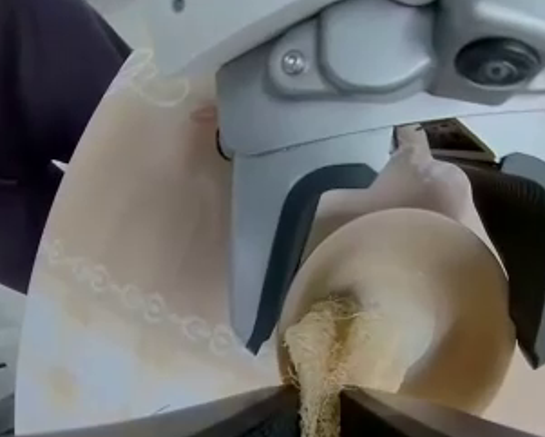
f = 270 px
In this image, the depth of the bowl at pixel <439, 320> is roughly 108 mm.
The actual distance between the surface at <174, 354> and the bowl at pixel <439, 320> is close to 170 mm.
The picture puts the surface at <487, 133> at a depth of 87 mm.
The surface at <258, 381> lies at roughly 164 mm from the camera.
